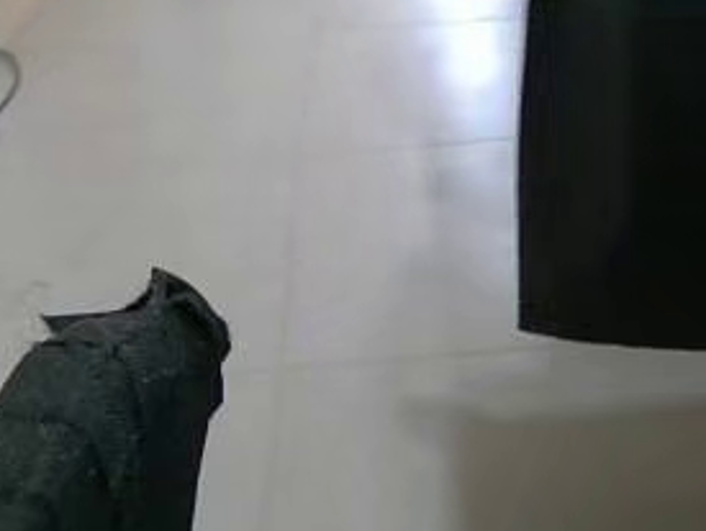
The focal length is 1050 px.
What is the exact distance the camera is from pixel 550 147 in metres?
0.89

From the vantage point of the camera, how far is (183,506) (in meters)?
0.10

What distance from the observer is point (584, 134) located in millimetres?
855

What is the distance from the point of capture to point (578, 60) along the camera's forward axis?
0.82m

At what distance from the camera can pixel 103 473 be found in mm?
78

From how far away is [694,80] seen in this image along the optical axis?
786mm

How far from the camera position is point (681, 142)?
2.688 feet

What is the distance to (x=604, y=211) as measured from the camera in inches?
34.73
